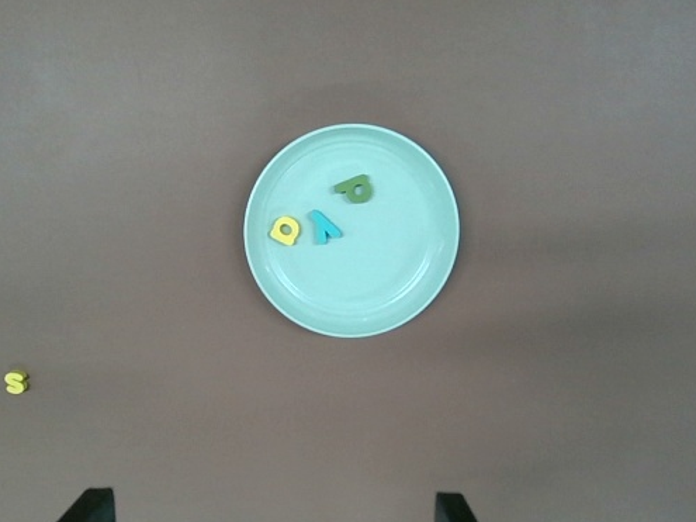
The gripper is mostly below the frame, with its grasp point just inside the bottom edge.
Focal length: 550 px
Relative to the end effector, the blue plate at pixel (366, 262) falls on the right.
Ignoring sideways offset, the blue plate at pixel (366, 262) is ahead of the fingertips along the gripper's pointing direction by 0.377 m.
